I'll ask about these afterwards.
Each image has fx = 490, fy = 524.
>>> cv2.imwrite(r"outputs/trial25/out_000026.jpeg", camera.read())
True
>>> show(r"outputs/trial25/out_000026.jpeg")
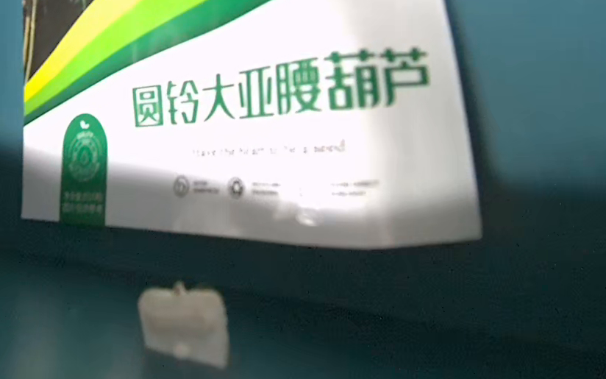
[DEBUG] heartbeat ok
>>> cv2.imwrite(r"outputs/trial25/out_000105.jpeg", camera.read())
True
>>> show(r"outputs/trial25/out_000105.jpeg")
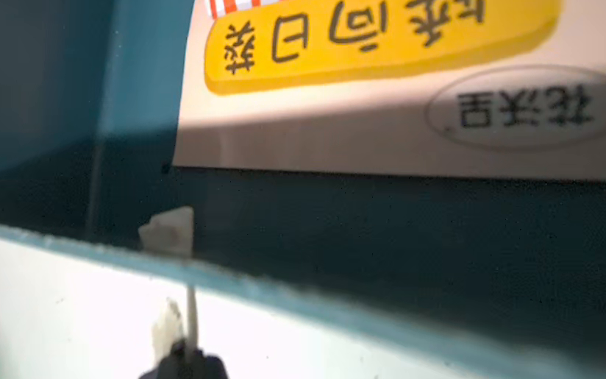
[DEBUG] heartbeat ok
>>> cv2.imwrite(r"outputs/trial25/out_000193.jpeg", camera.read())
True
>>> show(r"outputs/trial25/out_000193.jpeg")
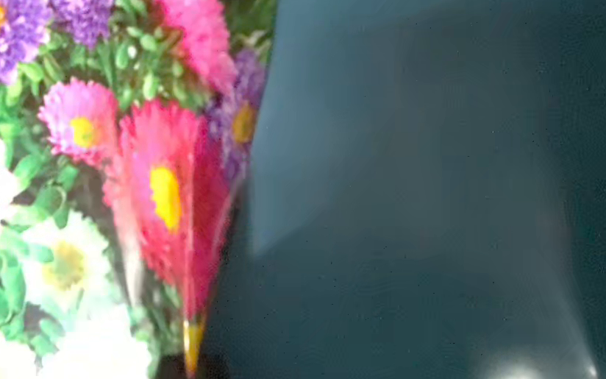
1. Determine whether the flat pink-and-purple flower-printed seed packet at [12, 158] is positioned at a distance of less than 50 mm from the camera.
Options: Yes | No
No
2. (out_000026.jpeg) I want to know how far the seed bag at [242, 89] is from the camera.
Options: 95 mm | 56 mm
95 mm
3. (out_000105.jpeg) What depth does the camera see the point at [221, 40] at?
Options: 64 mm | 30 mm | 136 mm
136 mm
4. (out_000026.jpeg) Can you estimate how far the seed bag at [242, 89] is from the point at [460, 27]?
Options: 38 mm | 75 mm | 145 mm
38 mm
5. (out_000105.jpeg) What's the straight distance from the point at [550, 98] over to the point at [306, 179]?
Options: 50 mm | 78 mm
50 mm
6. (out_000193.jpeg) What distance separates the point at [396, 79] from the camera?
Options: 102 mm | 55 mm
102 mm
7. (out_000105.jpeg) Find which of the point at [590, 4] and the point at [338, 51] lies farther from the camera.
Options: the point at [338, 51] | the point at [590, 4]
the point at [338, 51]
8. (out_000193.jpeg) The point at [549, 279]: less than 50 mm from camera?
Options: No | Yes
No
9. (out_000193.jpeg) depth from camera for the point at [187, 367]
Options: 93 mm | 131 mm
93 mm
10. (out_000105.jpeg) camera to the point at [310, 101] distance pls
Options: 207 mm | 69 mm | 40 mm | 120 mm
120 mm
